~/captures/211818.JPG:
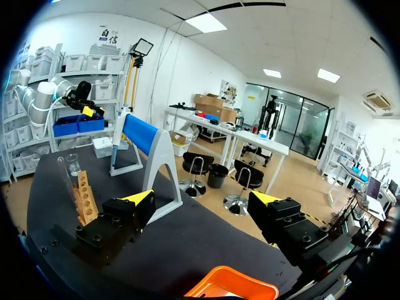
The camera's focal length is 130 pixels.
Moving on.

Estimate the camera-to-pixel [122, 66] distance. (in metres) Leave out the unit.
1.40
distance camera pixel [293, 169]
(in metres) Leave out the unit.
2.83
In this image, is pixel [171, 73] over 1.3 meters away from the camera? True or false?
true
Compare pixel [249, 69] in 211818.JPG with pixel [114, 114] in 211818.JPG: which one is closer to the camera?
pixel [114, 114] in 211818.JPG
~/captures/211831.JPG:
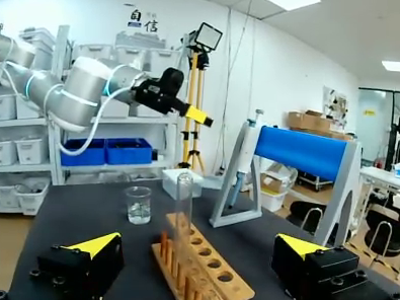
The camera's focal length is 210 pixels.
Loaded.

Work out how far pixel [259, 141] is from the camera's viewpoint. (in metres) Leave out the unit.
0.46
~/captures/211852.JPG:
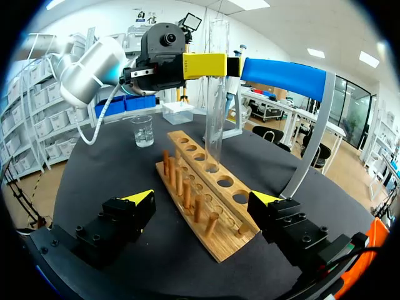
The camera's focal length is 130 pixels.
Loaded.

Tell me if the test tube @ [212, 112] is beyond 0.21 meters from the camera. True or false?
false
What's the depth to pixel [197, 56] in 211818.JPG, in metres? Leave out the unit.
2.91
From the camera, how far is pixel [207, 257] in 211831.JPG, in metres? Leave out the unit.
0.29
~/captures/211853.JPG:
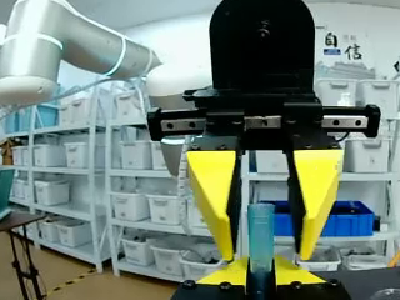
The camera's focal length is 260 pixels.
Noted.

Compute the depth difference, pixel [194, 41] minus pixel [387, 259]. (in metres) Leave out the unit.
1.12
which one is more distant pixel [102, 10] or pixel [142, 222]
pixel [102, 10]
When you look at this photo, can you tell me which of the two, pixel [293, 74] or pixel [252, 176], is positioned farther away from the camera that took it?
pixel [252, 176]
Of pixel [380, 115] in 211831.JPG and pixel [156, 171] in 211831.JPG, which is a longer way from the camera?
pixel [380, 115] in 211831.JPG
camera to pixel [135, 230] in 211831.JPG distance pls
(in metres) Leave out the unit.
0.48
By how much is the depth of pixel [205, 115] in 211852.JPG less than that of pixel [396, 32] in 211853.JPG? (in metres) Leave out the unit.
1.18
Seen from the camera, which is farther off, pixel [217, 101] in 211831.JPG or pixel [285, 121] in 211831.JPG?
pixel [285, 121] in 211831.JPG
